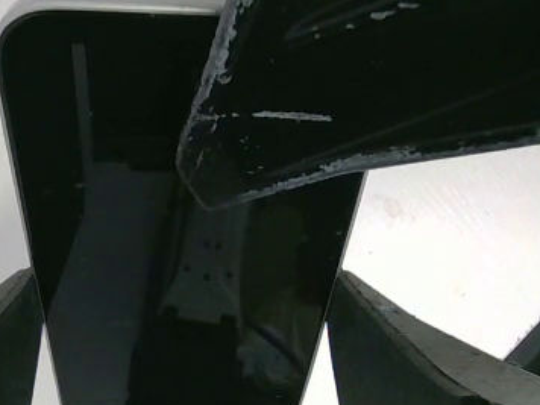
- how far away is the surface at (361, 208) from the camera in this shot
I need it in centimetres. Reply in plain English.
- Looking through the camera, the surface at (361, 208) is about 35.8 cm away.
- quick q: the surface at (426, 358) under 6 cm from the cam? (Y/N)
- N.
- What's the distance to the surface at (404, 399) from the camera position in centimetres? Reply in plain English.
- Measured from the camera, the surface at (404, 399) is 9.8 cm away.
